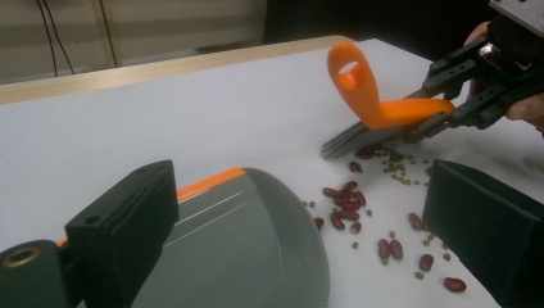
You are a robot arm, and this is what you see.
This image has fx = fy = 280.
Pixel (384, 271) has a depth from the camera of twenty centimetres.
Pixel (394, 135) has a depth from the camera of thirty-one centimetres.
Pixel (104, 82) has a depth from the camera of thirty-eight centimetres.
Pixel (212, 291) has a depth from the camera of seventeen centimetres.
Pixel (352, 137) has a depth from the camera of twenty-eight centimetres.
